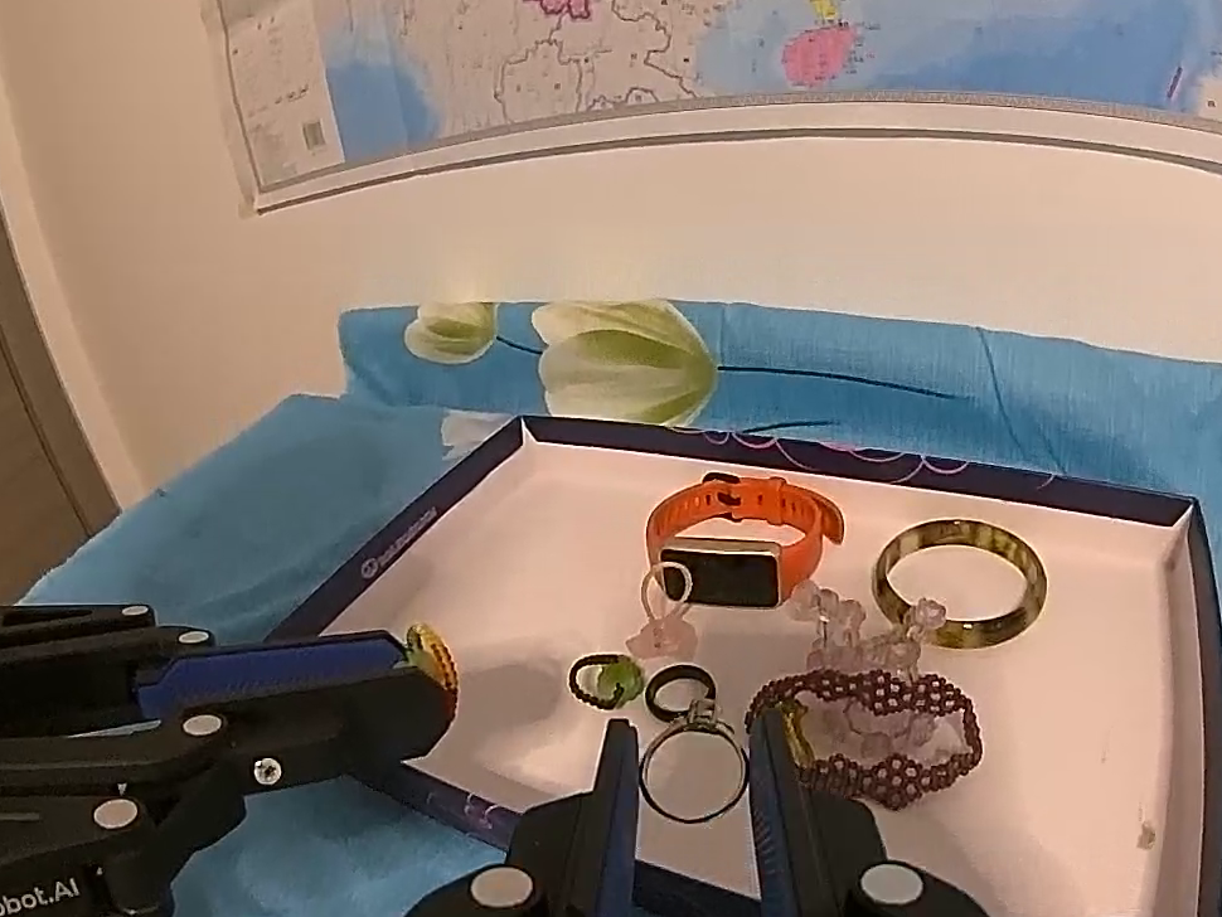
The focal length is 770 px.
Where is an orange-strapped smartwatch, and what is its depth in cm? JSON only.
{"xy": [730, 569], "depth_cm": 26.4}
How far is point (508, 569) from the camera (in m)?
0.31
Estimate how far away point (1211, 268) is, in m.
0.27
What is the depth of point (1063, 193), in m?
0.29
